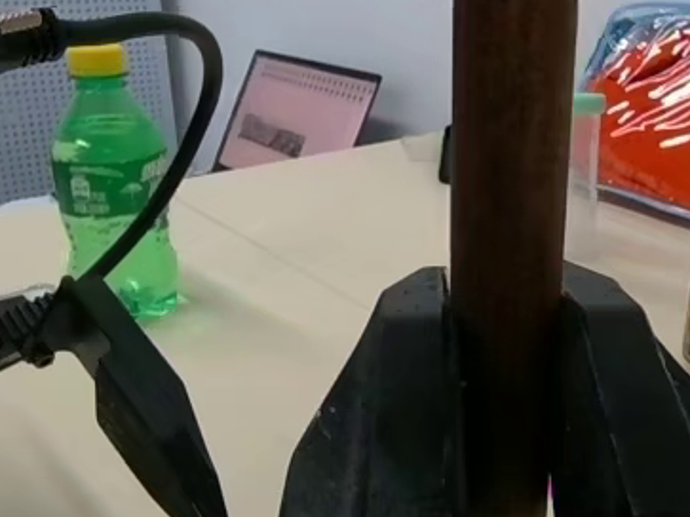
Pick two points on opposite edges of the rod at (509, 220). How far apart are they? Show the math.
Physical size ≈ 1.2 cm
Edges: (452, 219), (564, 221)
Size in the image = √((564 - 452)² + (221 - 219)²) = 112 px
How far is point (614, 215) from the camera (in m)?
0.647
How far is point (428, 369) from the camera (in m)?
0.071
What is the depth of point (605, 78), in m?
0.705
